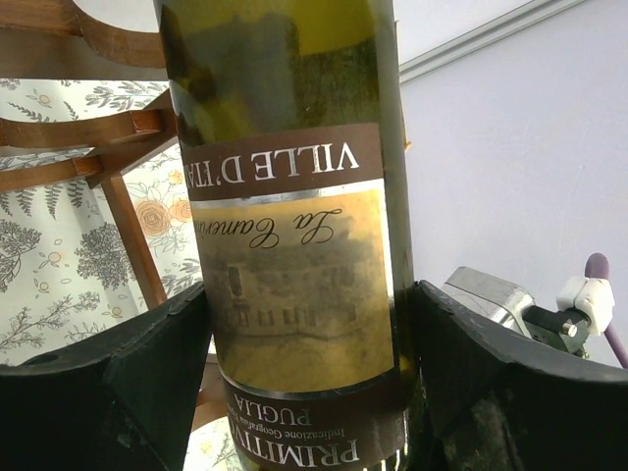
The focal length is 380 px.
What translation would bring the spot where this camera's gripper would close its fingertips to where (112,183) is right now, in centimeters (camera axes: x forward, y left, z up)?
(18.5, 17.7, 6.9)

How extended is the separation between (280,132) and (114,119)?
205 millimetres

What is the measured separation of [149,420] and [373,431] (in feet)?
0.204

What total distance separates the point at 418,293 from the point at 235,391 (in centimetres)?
6.7

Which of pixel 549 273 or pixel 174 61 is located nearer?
pixel 174 61

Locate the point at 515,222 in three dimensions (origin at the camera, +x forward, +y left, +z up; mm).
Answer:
(690, -363, 31)

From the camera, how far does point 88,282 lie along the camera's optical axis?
0.349 meters

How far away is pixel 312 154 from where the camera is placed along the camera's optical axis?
3.74 inches

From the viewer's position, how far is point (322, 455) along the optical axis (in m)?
0.111

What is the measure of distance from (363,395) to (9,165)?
1.166 ft

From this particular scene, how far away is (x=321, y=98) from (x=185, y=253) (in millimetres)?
369

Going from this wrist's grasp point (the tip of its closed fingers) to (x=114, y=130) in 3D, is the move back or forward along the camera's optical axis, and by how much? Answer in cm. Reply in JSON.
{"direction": "forward", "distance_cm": 10.0}

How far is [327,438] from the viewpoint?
0.110m

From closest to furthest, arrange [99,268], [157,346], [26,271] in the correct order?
[157,346] < [26,271] < [99,268]

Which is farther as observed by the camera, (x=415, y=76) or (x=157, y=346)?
(x=415, y=76)

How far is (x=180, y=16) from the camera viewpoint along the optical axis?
3.80 inches

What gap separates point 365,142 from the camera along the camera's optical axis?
0.325 ft

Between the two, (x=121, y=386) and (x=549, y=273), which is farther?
(x=549, y=273)

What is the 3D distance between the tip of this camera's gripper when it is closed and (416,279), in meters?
0.722

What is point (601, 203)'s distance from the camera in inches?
23.87

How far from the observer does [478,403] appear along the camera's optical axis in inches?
3.28

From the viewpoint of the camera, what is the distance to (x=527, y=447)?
0.066m

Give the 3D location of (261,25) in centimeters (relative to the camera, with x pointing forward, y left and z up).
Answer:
(8.8, 1.3, 5.0)

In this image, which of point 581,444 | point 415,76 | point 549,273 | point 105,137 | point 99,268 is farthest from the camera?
point 415,76

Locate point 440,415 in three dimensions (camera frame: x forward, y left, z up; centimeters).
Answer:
(10.8, -3.5, -5.0)

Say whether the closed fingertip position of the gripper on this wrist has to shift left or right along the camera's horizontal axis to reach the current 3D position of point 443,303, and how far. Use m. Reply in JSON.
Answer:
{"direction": "right", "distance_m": 0.040}
